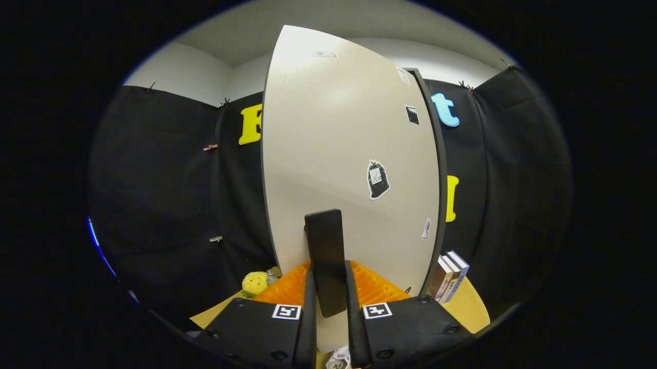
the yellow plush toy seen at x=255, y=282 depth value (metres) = 0.578
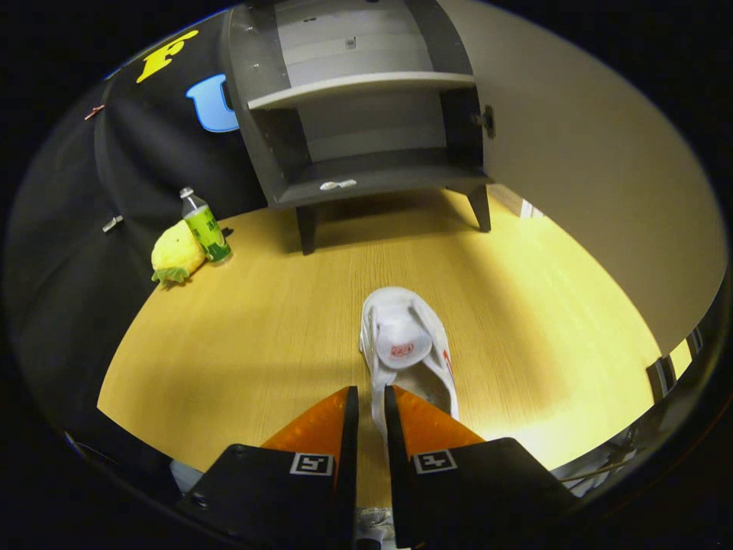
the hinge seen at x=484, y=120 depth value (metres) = 0.250
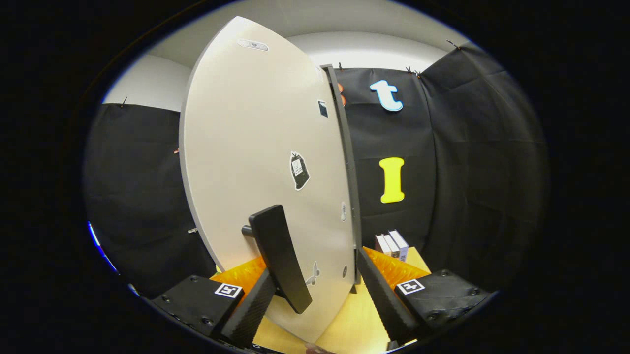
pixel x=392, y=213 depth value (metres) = 0.915
